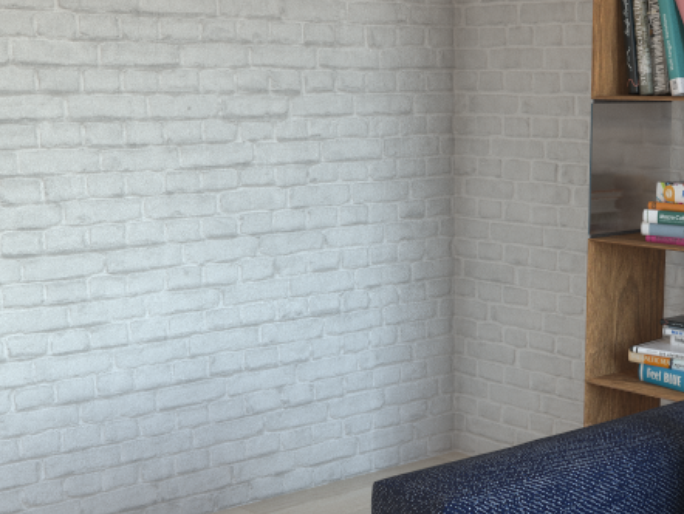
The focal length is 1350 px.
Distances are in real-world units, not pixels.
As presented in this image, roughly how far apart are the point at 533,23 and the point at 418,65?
17.3 inches

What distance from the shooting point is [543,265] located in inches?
182

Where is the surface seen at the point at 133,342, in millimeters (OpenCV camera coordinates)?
(-623, 264, 4160)

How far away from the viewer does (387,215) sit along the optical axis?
474 cm

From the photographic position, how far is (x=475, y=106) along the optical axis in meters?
4.81

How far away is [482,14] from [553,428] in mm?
1457

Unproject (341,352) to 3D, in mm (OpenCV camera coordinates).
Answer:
(-1, 330, 4668)

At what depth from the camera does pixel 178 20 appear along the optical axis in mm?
4166

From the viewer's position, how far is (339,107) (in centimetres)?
457

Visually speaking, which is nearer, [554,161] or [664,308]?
[664,308]

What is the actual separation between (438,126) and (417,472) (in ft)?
8.02

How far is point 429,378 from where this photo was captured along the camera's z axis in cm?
494

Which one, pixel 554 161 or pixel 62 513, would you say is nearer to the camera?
pixel 62 513

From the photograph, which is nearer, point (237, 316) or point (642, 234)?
point (642, 234)

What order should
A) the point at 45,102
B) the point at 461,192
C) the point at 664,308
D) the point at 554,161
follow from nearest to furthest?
the point at 45,102 < the point at 664,308 < the point at 554,161 < the point at 461,192

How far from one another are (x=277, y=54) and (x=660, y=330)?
1488 millimetres

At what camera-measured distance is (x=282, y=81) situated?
4.41 meters

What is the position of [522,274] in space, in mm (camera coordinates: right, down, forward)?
(631, 62, 4703)

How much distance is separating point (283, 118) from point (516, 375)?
48.1 inches

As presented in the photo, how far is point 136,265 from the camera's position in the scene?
13.6 feet

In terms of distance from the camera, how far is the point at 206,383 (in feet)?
14.2

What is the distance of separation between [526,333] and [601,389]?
74cm

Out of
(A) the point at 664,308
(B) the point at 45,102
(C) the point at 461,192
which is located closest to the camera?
(B) the point at 45,102
